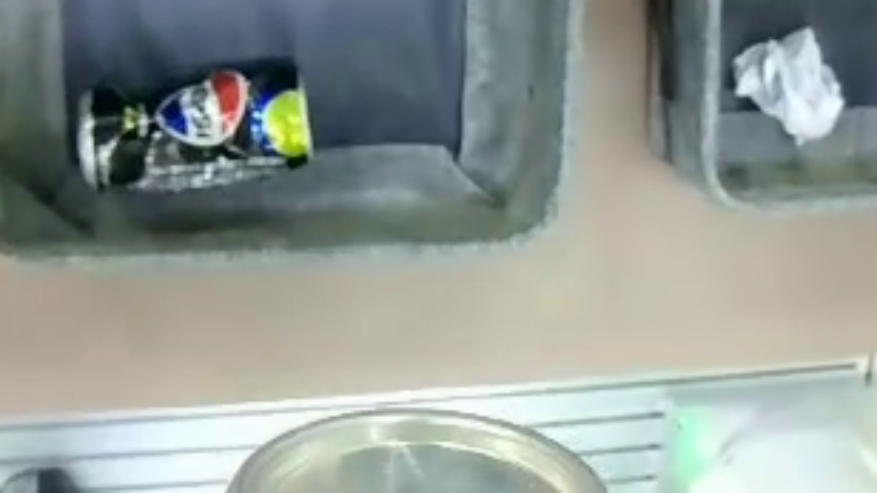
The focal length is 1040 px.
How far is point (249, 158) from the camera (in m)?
0.491
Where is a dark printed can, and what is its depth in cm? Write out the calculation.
Location: (229, 129)
Opposite edges: (77, 150), (305, 115)
Apparent span = sqrt((305 - 77)^2 + (150 - 115)^2) = 231 px
Real span ≈ 11.0 cm
Distance = focal length * real span / apparent span = 1040 * 11.0 / 231 = 49.5 cm
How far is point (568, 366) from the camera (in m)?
0.615
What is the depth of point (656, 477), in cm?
83.1
